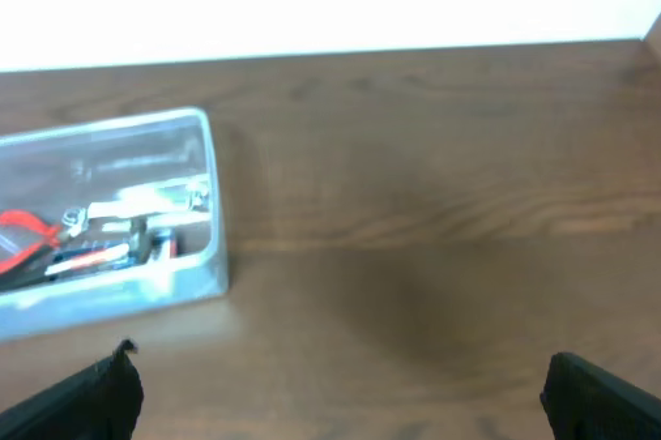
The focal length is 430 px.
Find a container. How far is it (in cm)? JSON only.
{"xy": [114, 170], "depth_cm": 48.5}
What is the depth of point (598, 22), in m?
0.634
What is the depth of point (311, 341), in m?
0.411
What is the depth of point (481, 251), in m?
0.464
